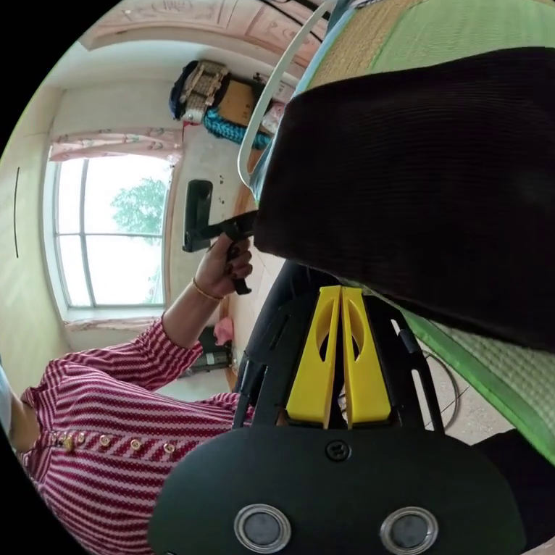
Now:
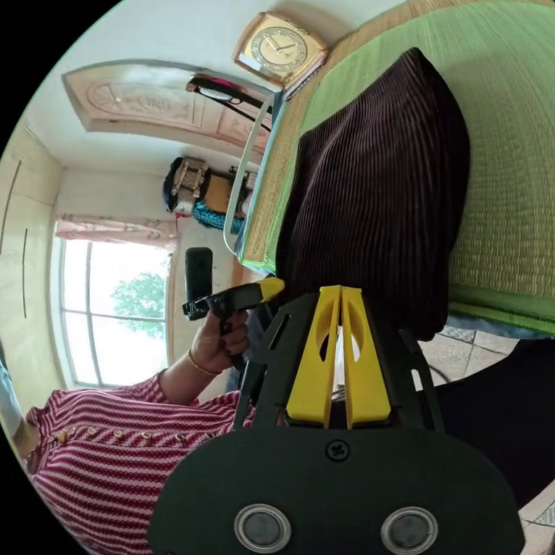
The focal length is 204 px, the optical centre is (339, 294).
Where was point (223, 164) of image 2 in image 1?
[247, 70]
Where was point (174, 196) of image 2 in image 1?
[183, 103]
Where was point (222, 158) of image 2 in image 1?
[248, 63]
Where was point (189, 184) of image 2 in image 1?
[202, 90]
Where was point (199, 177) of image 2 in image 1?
[215, 83]
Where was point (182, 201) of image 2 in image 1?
[191, 108]
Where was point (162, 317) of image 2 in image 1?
[160, 229]
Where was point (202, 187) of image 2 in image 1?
[217, 93]
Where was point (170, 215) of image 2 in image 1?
[176, 123]
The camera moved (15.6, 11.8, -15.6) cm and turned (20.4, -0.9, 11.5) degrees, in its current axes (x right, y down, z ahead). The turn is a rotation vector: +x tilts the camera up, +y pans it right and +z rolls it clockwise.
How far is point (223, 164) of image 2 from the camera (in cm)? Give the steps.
In image 1: (247, 70)
Lens distortion: too large to triangulate
Estimated depth ≈ 206.6 cm
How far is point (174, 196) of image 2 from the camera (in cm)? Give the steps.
In image 1: (183, 103)
Lens distortion: too large to triangulate
Estimated depth ≈ 180.2 cm
